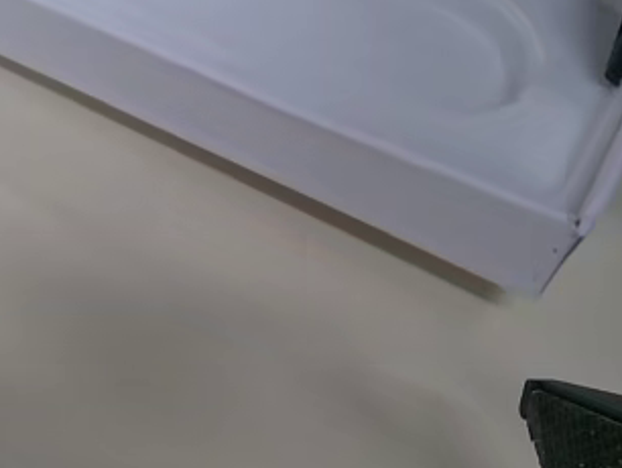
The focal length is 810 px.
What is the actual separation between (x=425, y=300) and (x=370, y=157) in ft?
0.11

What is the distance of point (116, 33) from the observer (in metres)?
0.17

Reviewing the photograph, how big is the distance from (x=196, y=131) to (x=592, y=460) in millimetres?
114

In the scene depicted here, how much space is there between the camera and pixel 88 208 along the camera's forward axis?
0.17 m

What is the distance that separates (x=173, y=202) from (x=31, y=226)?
1.26 inches

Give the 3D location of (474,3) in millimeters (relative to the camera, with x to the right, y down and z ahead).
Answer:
(36, -53, 201)

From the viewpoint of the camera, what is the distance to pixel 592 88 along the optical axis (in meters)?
0.18

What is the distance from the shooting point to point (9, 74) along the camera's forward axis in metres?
0.20

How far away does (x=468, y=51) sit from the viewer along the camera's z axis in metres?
0.19

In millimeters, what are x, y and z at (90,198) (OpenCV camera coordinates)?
(-49, -8, 177)

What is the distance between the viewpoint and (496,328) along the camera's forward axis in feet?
0.56

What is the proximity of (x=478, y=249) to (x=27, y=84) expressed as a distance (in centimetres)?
11.4

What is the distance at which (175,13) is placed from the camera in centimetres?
18.2

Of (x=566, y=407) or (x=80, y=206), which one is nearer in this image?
(x=566, y=407)

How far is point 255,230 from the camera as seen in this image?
17.9 cm

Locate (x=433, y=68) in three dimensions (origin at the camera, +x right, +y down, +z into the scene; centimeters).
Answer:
(2.6, -3.5, 18.5)

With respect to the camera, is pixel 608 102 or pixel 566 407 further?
pixel 608 102

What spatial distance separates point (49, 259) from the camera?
16.4 centimetres

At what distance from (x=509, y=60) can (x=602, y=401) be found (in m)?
0.11

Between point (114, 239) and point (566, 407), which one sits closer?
point (566, 407)

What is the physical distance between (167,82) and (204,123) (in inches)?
0.45
